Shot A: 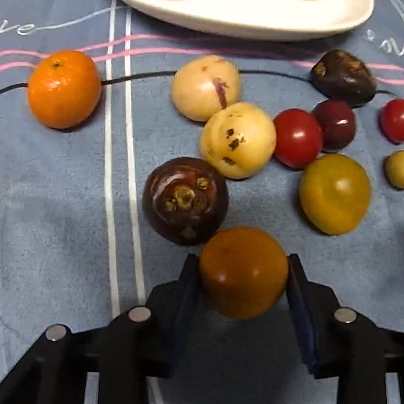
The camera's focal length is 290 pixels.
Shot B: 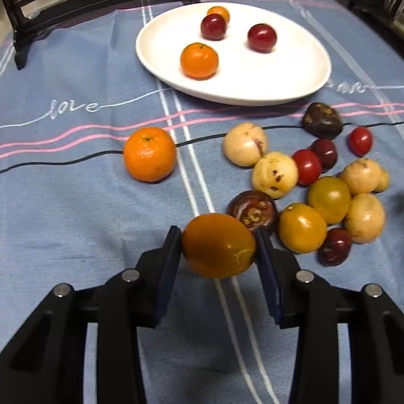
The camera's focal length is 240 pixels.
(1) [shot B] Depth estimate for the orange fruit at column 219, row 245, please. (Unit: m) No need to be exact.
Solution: About 0.10m
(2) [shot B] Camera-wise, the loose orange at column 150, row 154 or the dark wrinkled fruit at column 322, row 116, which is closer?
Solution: The loose orange
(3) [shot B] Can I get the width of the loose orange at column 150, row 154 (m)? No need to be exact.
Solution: About 0.04m
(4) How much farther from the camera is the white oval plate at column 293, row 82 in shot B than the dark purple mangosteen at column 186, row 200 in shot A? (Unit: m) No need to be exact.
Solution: 0.14m
